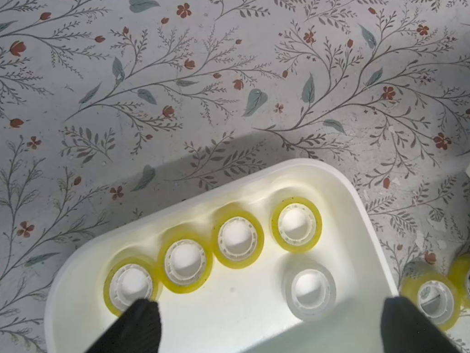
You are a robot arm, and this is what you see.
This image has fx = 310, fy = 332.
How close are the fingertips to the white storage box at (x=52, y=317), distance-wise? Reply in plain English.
The white storage box at (x=52, y=317) lies roughly 20.2cm from the fingertips.
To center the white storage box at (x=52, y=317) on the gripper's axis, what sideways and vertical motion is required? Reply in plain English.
The sideways and vertical offset from the gripper's axis to the white storage box at (x=52, y=317) is 15.0cm left and 11.2cm down.
